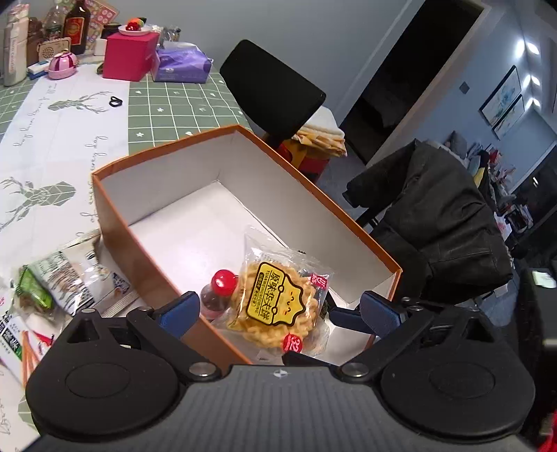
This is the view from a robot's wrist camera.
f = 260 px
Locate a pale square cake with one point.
not in the image
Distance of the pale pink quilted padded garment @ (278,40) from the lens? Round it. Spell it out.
not in the image
Is a black chair in the frame? Write 1 for yes and 0 for no.
1
Report the depth value at the spot at (281,232). Round it. Spell it out.
thirty-nine centimetres
Estimate how far from the lens the spot at (435,94) is. Round it. Spell it out.
one hundred sixty-nine centimetres
How far is the dark jacket from where the picture was taken? Round it. Spell it out.
fifty-seven centimetres
